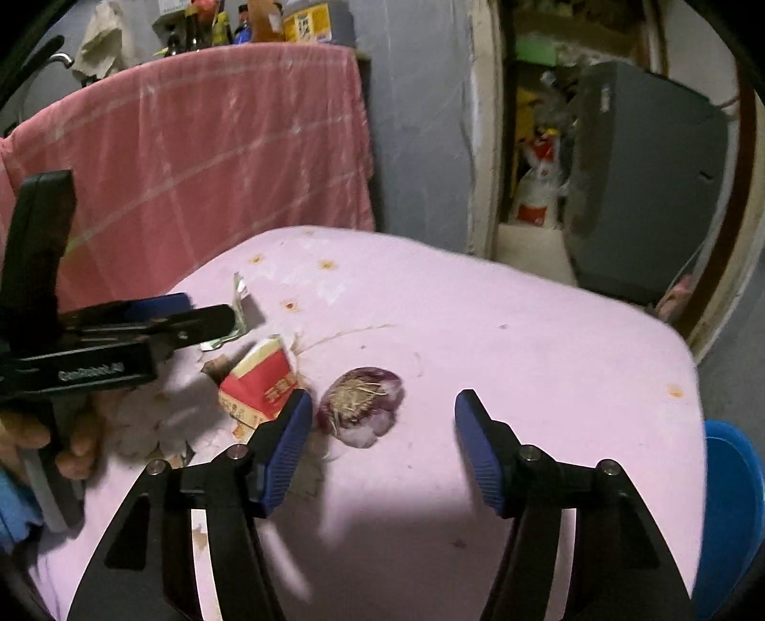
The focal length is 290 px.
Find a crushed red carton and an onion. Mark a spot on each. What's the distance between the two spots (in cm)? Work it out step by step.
Crushed red carton: at (258, 387), depth ≈ 11.4 cm
Onion: at (364, 406), depth ≈ 12.5 cm
Gap in the image plane ≈ 4.5 cm
Depth gap = 12.5 − 11.4 = 1.1 cm
Total distance = √(gap in the image plane² + depth gap²) = √(4.5² + 1.1²) = 4.6 cm
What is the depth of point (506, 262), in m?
1.09
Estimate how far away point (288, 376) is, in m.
0.12
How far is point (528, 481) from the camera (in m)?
0.06
